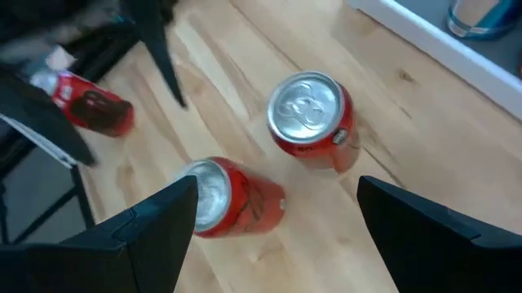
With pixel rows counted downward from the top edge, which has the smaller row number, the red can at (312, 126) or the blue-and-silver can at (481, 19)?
The blue-and-silver can
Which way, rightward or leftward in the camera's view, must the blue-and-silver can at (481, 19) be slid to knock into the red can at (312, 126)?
Leftward
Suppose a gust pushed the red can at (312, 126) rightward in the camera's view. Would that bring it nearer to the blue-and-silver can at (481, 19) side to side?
Yes
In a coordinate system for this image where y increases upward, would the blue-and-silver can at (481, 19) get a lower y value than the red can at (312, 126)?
No
